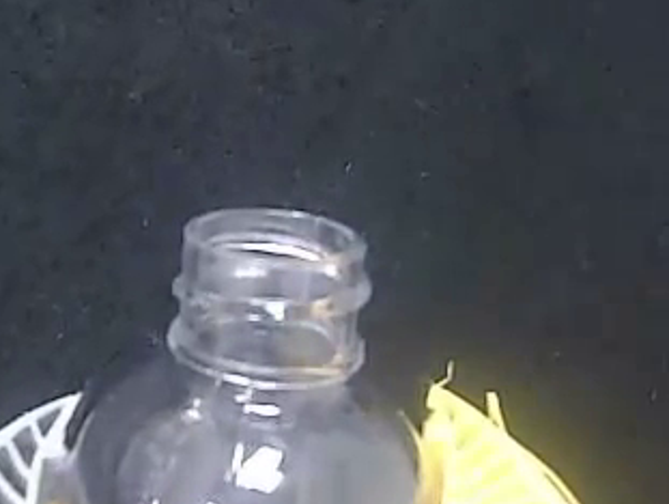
### which one closer to camera, the spot at pixel (7, 462) or the spot at pixel (330, 138)?
spot at pixel (7, 462)

### camera to the spot at pixel (573, 192) longer than camera to the spot at pixel (127, 250)? Write 1 for yes and 0 for no.
1

### Along the viewing direction, how far away is the spot at pixel (420, 360)? (Unit: inches) Round it.
8

### What depth does the camera see the spot at pixel (371, 44) at? (Unit: inches) Round it.
9

### Now find how far the spot at pixel (127, 250) is from the spot at pixel (573, 192). (Unit: inches) Round it.
4

### Depth estimate for the spot at pixel (192, 190), please. (Unit: inches) Round it.
8

